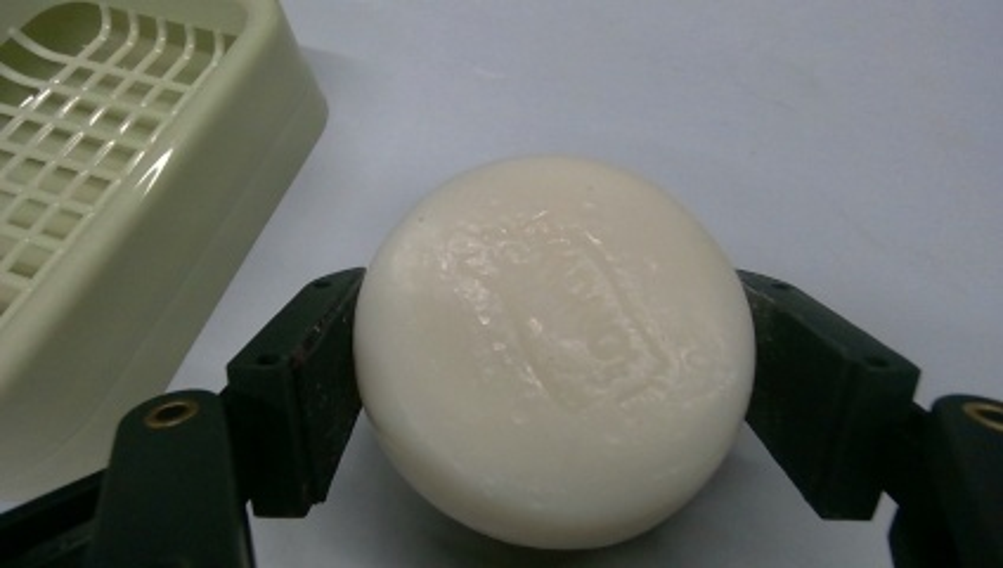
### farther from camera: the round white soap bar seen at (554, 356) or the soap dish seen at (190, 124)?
the soap dish

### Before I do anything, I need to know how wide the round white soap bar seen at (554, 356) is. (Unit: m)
0.059 m

